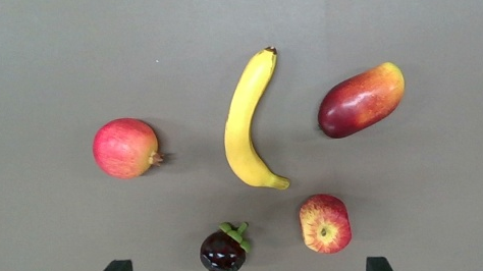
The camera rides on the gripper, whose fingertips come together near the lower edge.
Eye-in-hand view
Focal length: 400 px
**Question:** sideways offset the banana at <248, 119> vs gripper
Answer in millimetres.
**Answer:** 27 millimetres left, roughly.

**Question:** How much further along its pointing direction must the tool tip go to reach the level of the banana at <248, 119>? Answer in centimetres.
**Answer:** The banana at <248, 119>: 34.5 centimetres.

